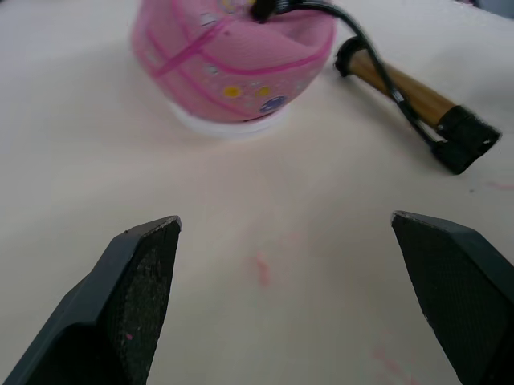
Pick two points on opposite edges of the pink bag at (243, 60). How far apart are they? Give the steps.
Real size: about 12.6 cm
Opposite edges: (140, 60), (324, 60)
Size in the image = 324 - 140 = 184 px
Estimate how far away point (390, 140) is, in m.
0.278
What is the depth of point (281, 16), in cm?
23.5
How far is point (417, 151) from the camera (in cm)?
27.1
